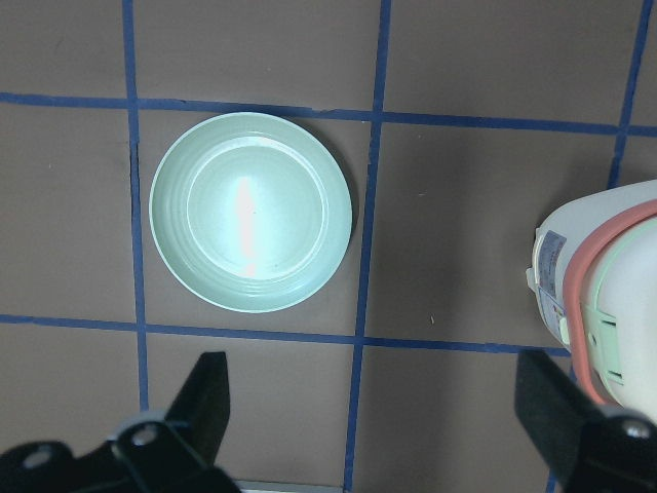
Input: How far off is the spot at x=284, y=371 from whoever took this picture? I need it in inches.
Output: 20.6 in.
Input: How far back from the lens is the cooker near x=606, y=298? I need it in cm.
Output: 32.0 cm.
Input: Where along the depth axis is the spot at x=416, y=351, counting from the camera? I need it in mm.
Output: 515 mm.
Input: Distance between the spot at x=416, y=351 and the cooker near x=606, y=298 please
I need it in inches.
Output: 9.1 in.
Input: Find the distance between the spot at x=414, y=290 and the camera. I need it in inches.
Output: 19.8 in.
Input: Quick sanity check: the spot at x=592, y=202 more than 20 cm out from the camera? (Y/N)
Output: Y.
